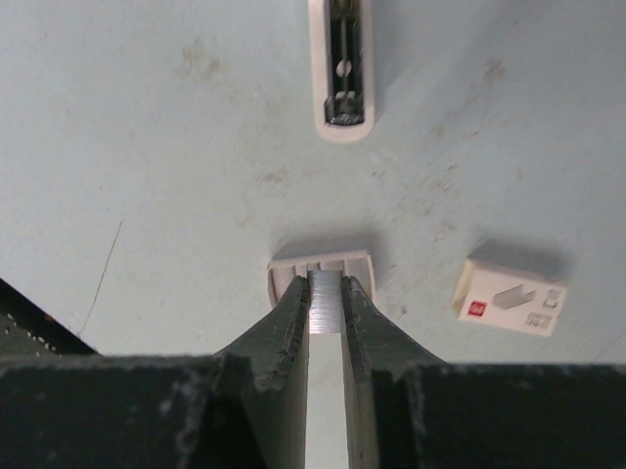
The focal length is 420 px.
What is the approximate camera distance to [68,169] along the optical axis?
22.5cm

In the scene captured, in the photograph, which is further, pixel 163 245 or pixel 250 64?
pixel 163 245

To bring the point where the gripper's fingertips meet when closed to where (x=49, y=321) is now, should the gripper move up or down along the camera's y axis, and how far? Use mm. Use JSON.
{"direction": "down", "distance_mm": 33}

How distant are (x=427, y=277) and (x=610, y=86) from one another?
0.452 ft

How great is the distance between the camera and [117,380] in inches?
1.35

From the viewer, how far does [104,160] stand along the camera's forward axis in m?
0.224

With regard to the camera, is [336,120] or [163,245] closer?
[336,120]

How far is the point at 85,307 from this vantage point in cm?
24.5

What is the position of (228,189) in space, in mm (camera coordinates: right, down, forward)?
(-45, -24, 227)

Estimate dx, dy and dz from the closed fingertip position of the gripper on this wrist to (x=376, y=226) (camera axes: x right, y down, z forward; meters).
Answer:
(0.030, -0.023, 0.081)

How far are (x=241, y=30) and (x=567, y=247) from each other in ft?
0.692

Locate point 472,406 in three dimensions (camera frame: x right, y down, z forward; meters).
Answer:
(0.012, 0.013, 0.032)

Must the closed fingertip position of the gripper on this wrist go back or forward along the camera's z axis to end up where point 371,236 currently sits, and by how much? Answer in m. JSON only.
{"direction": "forward", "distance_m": 0.083}

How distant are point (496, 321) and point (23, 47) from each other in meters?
0.281

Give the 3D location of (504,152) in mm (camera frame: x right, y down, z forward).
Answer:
(102, -44, 220)

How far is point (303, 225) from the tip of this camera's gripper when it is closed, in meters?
0.085

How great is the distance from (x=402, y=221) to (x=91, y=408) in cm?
20.9

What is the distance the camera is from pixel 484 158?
221mm

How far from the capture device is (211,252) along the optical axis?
23.5 cm

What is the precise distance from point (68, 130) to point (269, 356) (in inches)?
7.80

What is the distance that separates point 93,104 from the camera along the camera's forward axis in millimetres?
217

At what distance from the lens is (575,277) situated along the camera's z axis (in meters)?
0.236

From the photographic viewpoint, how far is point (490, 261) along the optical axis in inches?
9.25

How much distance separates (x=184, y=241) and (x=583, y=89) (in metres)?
0.226
